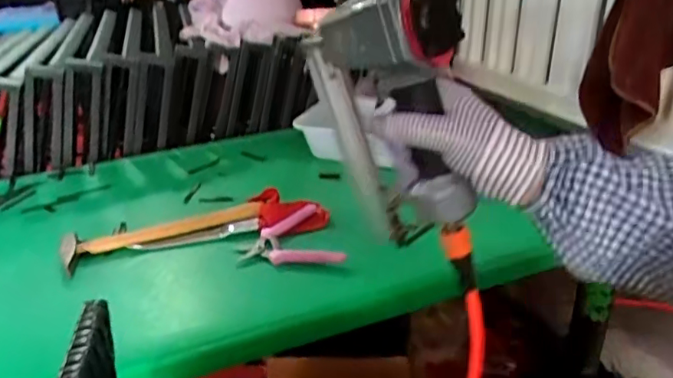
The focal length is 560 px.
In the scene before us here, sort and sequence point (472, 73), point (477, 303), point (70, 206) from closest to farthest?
point (477, 303) → point (70, 206) → point (472, 73)

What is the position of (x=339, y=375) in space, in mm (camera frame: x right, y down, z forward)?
(4, 292, 876)

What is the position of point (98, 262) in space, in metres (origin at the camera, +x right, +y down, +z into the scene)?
(-0.301, 0.094, 0.708)

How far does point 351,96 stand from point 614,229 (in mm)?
241

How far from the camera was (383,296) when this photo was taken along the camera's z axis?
650 millimetres

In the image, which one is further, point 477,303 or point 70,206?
point 70,206

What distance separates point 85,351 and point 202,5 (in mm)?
903

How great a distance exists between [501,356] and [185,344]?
29.51 inches

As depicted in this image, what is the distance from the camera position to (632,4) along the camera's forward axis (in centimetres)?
78.4

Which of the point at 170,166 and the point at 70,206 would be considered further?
the point at 170,166

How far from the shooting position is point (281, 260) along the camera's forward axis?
2.276 feet

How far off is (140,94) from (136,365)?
1.917 ft

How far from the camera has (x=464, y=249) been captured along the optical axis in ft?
1.628

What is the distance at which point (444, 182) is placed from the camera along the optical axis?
1.470 feet

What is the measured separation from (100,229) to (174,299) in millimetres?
242

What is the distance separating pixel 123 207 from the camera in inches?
33.18

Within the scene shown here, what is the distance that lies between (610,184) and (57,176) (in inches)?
34.71

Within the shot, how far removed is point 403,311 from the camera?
666 millimetres

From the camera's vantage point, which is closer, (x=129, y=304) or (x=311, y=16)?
(x=129, y=304)

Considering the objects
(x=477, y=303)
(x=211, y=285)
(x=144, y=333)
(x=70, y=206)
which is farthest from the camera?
(x=70, y=206)

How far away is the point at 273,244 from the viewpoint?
71.8 centimetres

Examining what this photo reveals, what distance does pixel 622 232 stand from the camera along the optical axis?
40.3 centimetres

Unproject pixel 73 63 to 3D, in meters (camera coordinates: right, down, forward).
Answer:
(-0.445, -0.214, 0.947)
